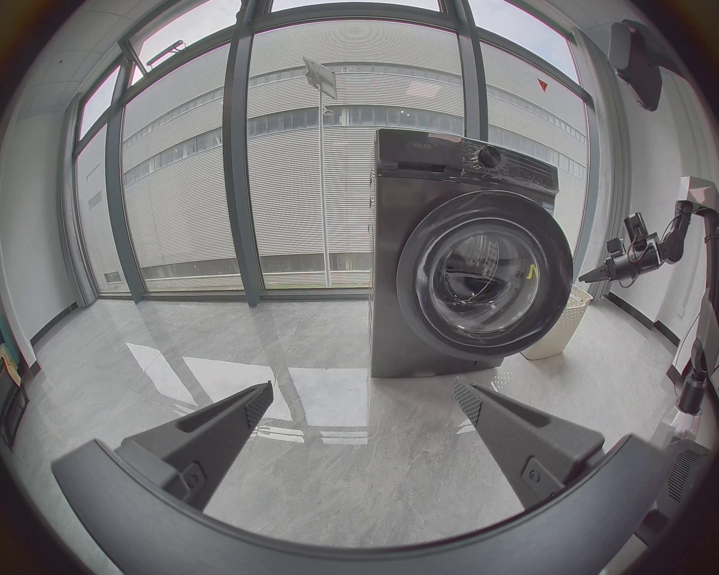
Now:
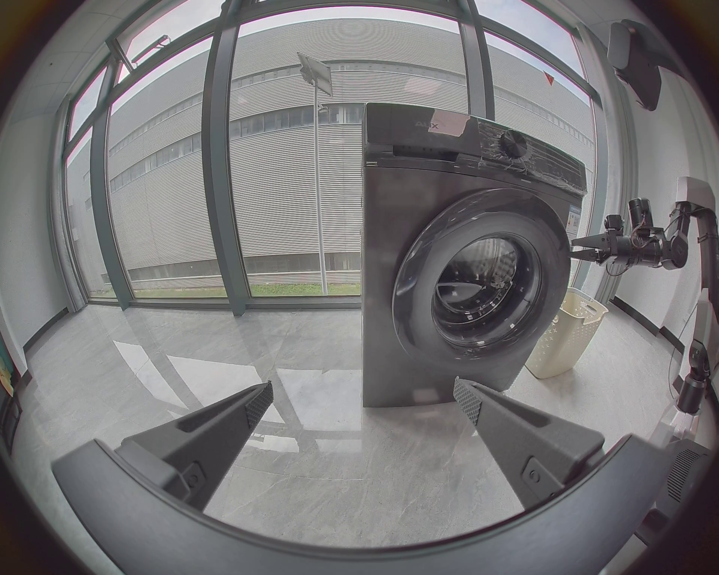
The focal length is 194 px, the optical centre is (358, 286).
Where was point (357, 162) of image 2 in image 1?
[360, 163]
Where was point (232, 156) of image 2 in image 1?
[250, 159]
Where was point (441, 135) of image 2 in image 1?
[433, 153]
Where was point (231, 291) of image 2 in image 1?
[247, 282]
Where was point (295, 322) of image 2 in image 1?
[307, 311]
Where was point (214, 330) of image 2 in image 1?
[231, 318]
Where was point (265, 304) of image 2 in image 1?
[278, 295]
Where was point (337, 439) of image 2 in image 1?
[349, 404]
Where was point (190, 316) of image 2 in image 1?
[206, 307]
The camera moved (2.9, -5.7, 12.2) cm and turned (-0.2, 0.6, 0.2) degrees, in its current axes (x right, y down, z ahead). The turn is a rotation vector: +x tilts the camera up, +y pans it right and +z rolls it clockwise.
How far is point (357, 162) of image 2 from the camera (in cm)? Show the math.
Same point in image 1: (360, 163)
Lens distortion: too large to triangulate
Depth by eye ≈ 92.9 cm
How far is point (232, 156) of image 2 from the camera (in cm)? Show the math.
Same point in image 1: (250, 159)
Lens distortion: too large to triangulate
Depth by eye ≈ 86.6 cm
